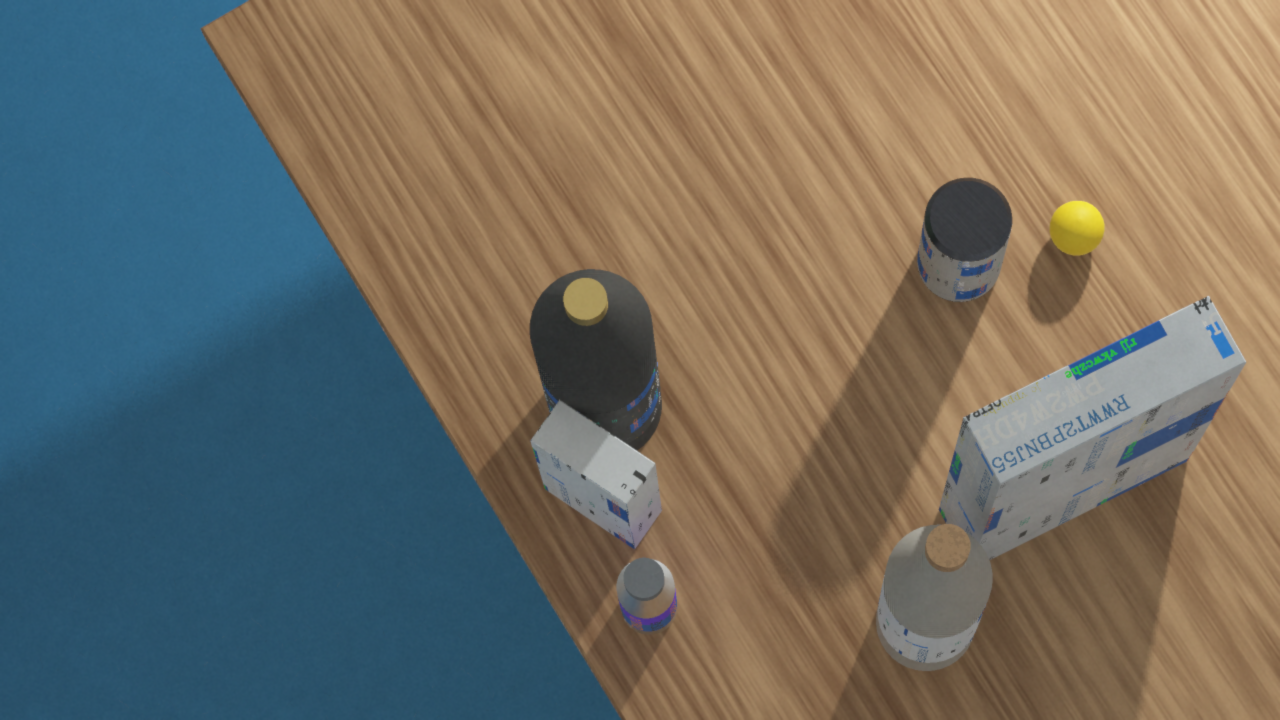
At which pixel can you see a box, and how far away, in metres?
[1090,429], 2.172 metres

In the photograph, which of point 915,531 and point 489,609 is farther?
point 489,609

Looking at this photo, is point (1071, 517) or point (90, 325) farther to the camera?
point (90, 325)

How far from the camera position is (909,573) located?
7.350 ft

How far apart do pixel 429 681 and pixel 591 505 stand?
3.140ft

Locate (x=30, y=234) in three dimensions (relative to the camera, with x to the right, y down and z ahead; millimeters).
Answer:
(-659, -136, 3466)

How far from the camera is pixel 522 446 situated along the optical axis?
2500 millimetres

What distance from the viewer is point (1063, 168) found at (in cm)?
254.1

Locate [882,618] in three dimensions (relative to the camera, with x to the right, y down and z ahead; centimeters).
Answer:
(18.0, 19.1, 237.3)

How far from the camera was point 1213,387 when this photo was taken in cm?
221.3

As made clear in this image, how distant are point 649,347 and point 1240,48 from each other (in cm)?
60.2

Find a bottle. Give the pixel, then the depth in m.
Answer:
(599, 353), 2.244 m

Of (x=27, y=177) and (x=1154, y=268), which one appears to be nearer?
(x=1154, y=268)

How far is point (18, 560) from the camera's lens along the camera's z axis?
11.078 feet

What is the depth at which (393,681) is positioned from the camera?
3330 millimetres

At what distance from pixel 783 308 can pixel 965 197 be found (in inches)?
7.49

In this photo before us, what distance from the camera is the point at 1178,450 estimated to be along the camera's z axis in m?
2.404

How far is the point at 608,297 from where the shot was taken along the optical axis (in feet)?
7.328

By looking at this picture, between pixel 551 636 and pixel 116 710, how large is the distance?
45.9cm
